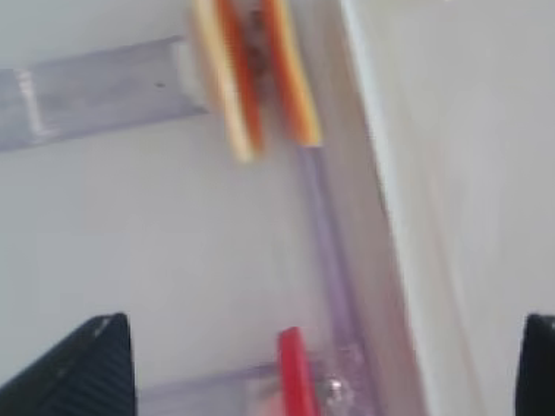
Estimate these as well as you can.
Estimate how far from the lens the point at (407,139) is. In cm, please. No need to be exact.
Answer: Roughly 31 cm.
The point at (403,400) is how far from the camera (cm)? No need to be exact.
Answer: The point at (403,400) sits about 33 cm away.
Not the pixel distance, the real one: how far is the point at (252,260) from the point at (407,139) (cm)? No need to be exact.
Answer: Somewhere around 9 cm.
